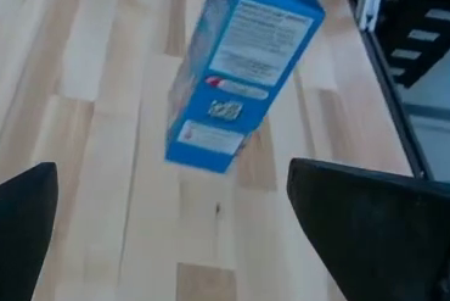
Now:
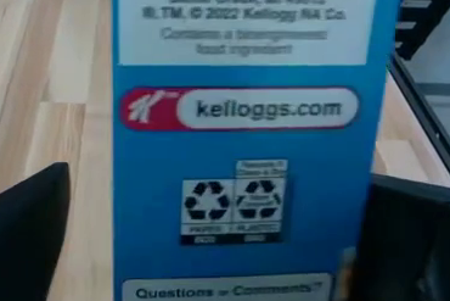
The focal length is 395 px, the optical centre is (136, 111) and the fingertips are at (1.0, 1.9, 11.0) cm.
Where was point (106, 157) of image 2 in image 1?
[108, 158]
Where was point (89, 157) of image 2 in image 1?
[91, 156]
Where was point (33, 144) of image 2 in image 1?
[41, 136]
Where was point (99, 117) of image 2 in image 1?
[106, 116]
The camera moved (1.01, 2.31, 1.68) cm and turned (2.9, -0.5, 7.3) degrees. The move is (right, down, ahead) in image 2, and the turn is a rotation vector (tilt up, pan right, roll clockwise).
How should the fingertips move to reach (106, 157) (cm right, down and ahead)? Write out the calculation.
Same point in image 1: (108, 158)
Lens distortion: small
With the camera's turn undone = (108, 158) rotated by (-2.9, 0.5, -7.3) degrees = (119, 181)
Disparity in y = 181 − 157 = 24 px
Pixels from centre = 181 − 111 = 70 px
Depth = (focal length × move down − pixels from centre × move ahead) / disparity = (395 × 2.31 − 70 × 1.68) / 24 = (912.45 − 117.6) / 24 = 794.85 / 24 = 33.1 cm
Right of the camera = (x − centre x) × depth / focal length = (106 − 136) × 33.1 / 395 = -2.5 cm
Down from the camera = (y − centre y) × depth / focal length = (157 − 111) × 33.1 / 395 = 3.9 cm
Offset = (right, down, depth) − fingertips = (-2.5, 3.9, 33.1) − (1.0, 1.9, 11.0) = (-3.5, 2.0, 22.1) cm
Is that point where the fingertips would close? no
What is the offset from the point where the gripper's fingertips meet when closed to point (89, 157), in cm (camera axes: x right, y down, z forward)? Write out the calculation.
Same point in image 1: (91, 156)
Lens distortion: small
With the camera's turn undone = (91, 156) rotated by (-2.9, 0.5, -7.3) degrees = (102, 181)
Disparity in y = 181 − 157 = 24 px
Pixels from centre = 181 − 111 = 70 px
Depth = (focal length × move down − pixels from centre × move ahead) / disparity = (395 × 2.31 − 70 × 1.68) / 24 = (912.45 − 117.6) / 24 = 794.85 / 24 = 33.1 cm
Right of the camera = (x − centre x) × depth / focal length = (89 − 136) × 33.1 / 395 = -3.9 cm
Down from the camera = (y − centre y) × depth / focal length = (157 − 111) × 33.1 / 395 = 3.9 cm
Offset = (right, down, depth) − fingertips = (-3.9, 3.9, 33.1) − (1.0, 1.9, 11.0) = (-4.9, 2.0, 22.1) cm
Is that point where the fingertips would close? no
